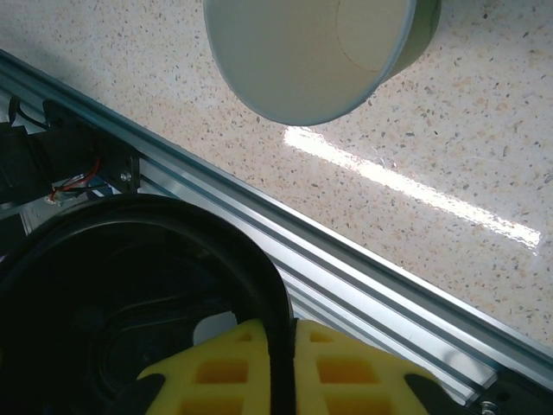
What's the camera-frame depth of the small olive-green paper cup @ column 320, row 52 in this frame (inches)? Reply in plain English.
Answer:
Roughly 8.0 inches from the viewpoint.
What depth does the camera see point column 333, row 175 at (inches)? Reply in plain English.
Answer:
10.4 inches, roughly.
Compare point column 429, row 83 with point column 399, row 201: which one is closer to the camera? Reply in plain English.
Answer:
Point column 429, row 83 sits closer.
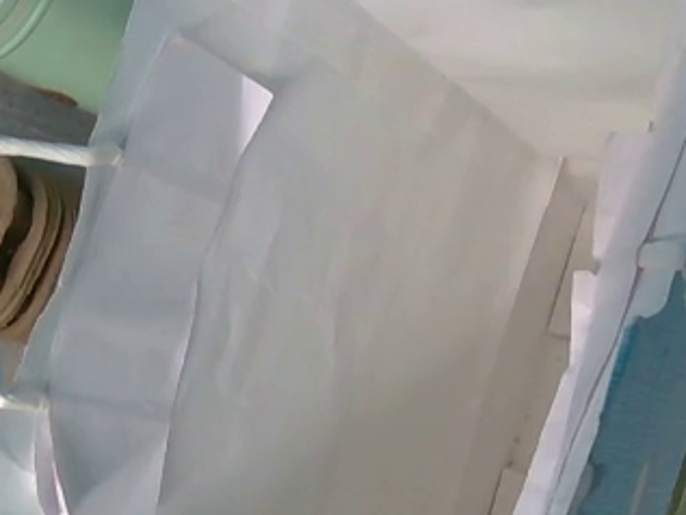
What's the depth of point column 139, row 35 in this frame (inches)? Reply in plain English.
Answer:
Roughly 8.6 inches from the viewpoint.
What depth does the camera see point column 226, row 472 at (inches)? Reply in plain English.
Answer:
10.3 inches, roughly.
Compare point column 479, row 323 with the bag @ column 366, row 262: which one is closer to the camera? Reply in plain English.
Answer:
The bag @ column 366, row 262 sits closer.
